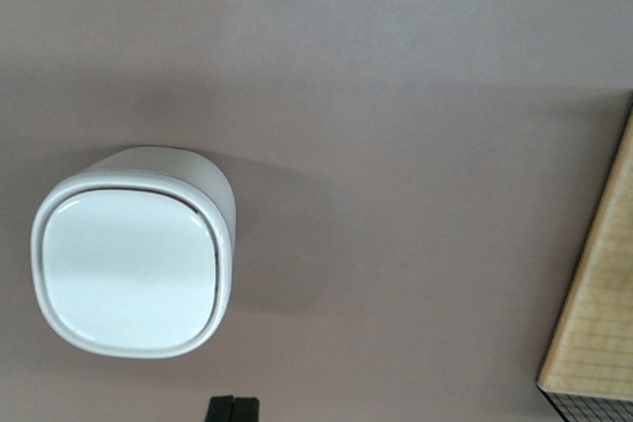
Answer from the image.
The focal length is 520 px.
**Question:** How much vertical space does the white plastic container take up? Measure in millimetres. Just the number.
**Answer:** 141

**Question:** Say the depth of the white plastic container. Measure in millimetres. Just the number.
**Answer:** 339

